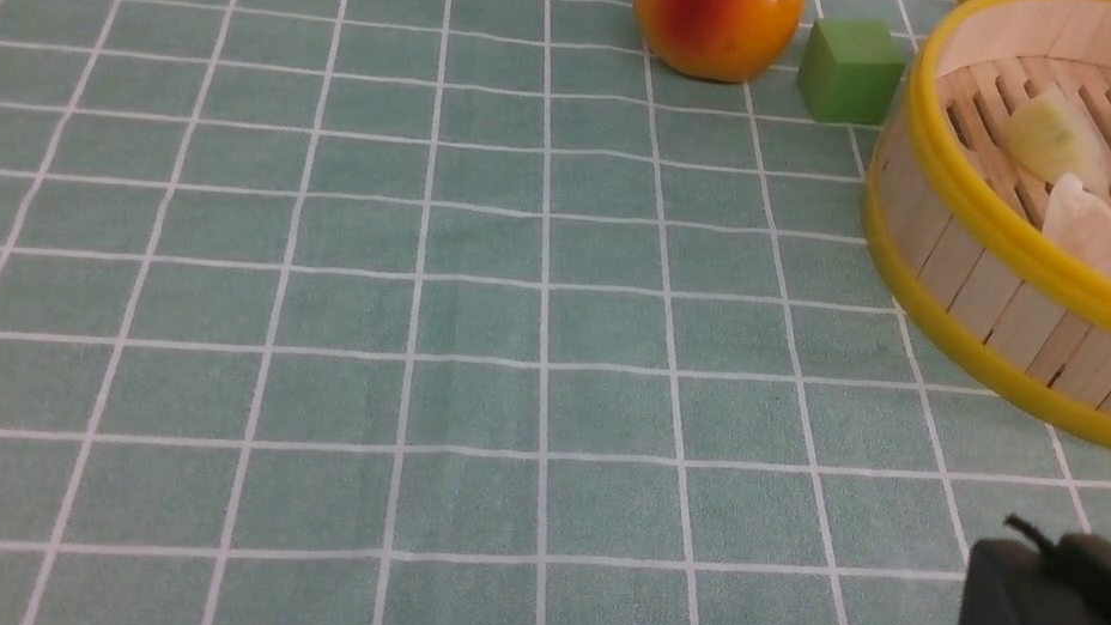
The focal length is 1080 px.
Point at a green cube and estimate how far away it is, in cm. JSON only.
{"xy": [855, 60], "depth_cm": 48.9}
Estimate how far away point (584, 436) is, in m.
0.376
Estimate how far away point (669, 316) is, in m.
0.418
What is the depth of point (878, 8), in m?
0.586
